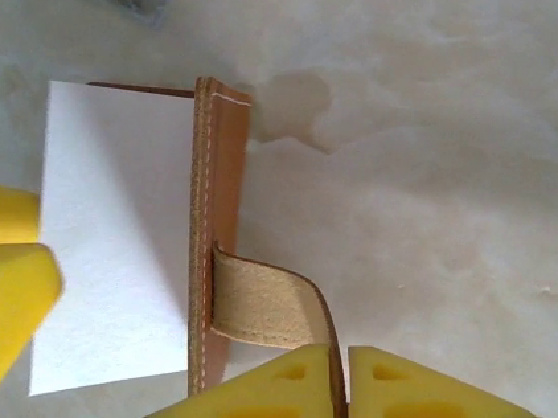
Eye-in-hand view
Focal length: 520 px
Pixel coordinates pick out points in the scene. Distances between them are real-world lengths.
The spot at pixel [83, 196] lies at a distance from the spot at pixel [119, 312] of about 3.9 cm.
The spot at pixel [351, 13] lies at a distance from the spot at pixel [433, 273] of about 9.0 cm.
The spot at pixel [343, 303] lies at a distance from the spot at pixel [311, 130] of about 6.1 cm.
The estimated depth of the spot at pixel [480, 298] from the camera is 15.7 cm.
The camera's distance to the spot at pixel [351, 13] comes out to 16.9 cm.
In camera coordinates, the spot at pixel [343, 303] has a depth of 18.0 cm.
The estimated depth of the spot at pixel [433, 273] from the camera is 16.3 cm.
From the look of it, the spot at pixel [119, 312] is 17.6 cm from the camera.
